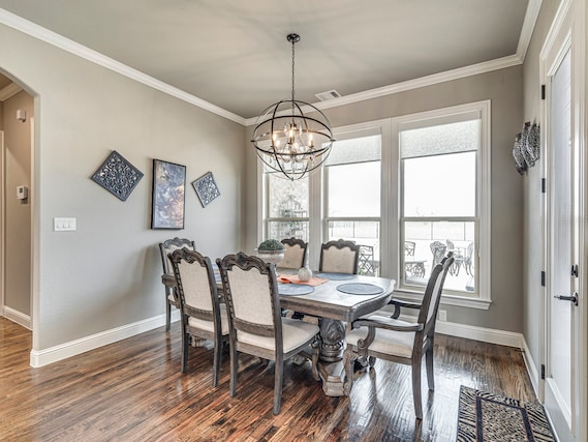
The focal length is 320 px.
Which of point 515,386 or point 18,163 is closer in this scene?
point 515,386

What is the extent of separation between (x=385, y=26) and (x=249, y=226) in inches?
132

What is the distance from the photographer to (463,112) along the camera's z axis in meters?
3.43

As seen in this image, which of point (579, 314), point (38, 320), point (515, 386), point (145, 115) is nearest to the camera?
point (579, 314)

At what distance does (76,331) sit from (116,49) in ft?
8.97

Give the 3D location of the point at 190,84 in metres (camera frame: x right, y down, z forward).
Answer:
(-1.24, -1.63, 3.84)

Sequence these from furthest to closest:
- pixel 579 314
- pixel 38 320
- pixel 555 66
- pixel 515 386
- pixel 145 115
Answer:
pixel 145 115 > pixel 38 320 > pixel 515 386 > pixel 555 66 > pixel 579 314

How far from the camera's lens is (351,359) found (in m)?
2.24

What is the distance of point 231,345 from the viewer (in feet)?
7.61

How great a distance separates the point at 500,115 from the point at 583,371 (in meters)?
2.70

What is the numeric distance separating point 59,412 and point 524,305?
393cm

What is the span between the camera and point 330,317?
2129mm

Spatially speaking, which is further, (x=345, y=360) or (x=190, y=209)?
(x=190, y=209)

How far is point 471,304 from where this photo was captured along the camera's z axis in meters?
3.38

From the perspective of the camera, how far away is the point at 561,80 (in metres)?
1.87

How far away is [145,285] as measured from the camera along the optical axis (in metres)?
3.71

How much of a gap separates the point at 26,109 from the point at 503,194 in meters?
5.36

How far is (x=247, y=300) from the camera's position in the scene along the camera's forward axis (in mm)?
2190

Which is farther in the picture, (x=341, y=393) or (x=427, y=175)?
(x=427, y=175)

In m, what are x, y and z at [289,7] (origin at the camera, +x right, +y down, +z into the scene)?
(-0.03, -1.64, 2.45)

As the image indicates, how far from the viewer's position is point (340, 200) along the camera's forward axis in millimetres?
4372

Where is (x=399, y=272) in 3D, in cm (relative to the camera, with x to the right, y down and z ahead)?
(128, 63, 383)

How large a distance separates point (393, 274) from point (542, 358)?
177cm
